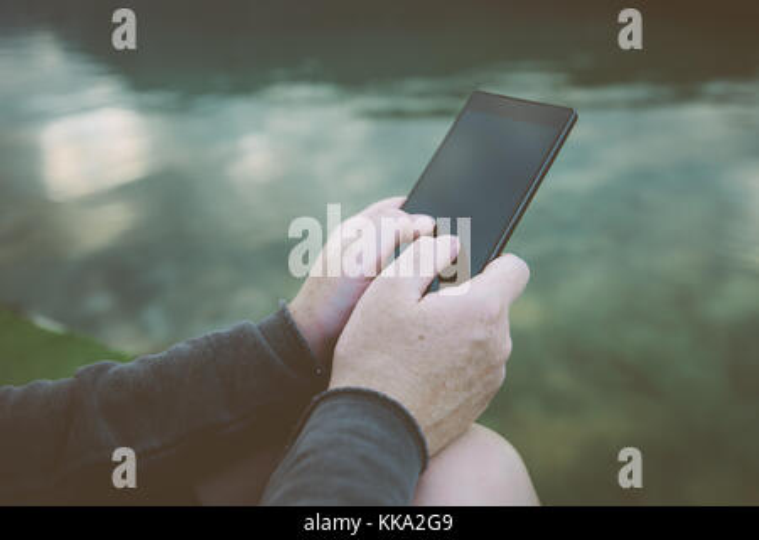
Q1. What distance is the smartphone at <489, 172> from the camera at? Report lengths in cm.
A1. Around 58.5 centimetres.

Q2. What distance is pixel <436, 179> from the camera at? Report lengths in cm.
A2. Around 60.7 centimetres.

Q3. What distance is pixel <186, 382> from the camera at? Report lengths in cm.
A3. Around 47.6 centimetres.

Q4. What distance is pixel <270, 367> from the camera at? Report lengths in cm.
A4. Around 48.2 centimetres.

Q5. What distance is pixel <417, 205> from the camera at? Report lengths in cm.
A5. Around 60.3 centimetres.

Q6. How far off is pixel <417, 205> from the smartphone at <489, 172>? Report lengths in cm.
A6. Around 4.9 centimetres.

